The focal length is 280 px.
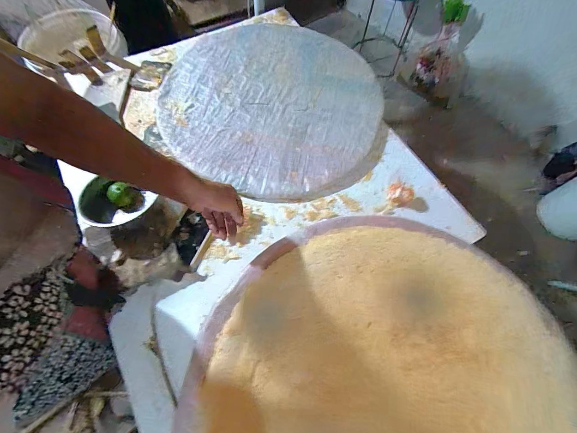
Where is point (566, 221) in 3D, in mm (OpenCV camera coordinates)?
(1384, 24, 1394)

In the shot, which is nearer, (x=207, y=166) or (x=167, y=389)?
(x=167, y=389)

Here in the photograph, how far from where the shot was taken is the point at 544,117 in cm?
146.1

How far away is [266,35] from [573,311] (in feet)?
5.702

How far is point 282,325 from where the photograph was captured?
503mm

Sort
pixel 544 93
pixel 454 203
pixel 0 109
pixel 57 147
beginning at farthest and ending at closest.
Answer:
pixel 544 93, pixel 454 203, pixel 57 147, pixel 0 109

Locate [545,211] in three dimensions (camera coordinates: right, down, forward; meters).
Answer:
(1.334, -0.028, 1.448)

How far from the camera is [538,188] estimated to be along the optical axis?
4.797 ft

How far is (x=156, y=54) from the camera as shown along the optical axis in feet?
2.819

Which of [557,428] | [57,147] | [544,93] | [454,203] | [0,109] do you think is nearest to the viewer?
[0,109]

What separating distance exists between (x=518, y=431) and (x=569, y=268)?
1380 mm

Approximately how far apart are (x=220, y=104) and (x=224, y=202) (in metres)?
0.411

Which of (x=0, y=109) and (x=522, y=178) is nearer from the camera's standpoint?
(x=0, y=109)

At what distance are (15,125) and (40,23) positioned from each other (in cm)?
112.0

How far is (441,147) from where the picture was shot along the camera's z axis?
175.4 cm

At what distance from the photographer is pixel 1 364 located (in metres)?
0.214

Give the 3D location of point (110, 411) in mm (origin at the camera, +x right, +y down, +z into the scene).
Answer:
(-648, 711, 1017)

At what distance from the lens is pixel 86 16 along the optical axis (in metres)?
0.986

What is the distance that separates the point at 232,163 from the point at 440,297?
1.740 feet

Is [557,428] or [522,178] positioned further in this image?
[522,178]

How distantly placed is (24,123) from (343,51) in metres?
0.826

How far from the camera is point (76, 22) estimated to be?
1013 millimetres

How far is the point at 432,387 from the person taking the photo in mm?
479
